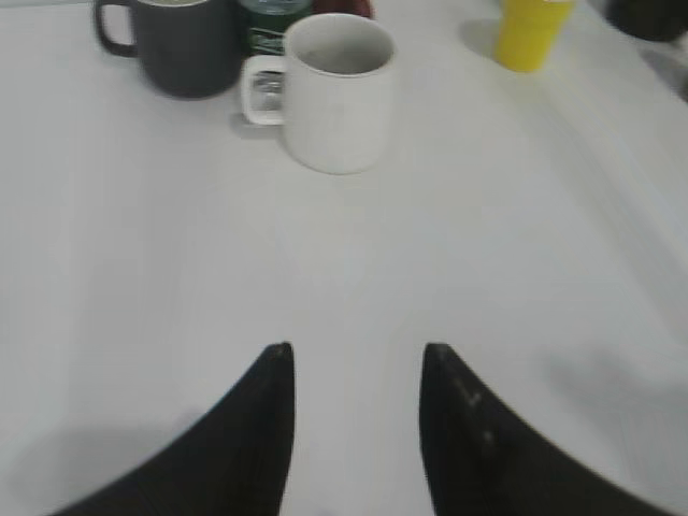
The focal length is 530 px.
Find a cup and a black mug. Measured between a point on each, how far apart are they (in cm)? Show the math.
Cup: at (338, 65), depth ≈ 42.3 cm
Black mug: at (185, 45), depth ≈ 42.0 cm
Offset across the image ≈ 12.1 cm
Depth offset = 42.3 - 42.0 = 0.3 cm
Straight-line distance = sqrt(offset across the image^2 + depth offset^2) = sqrt(12.1^2 + 0.3^2) = 12.1 cm
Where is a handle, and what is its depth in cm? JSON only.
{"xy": [259, 63], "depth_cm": 37.8}
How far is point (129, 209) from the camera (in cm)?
37.8
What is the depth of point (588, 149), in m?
0.450
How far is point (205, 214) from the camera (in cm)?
37.8
